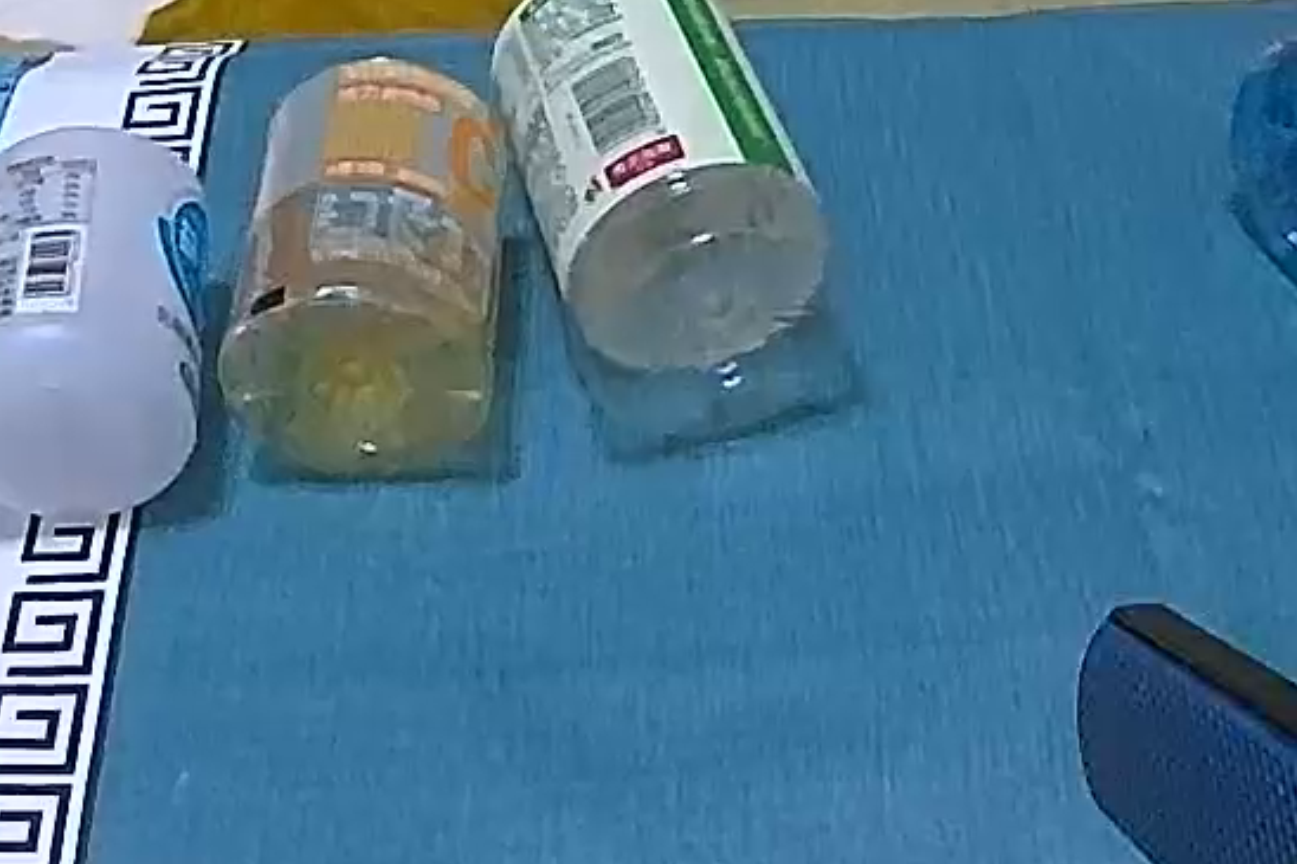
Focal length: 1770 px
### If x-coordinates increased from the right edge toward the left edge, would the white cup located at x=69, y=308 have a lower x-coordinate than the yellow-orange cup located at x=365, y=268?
no

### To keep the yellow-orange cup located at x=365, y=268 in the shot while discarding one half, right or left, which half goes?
right

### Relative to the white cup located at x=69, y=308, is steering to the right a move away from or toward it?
away from

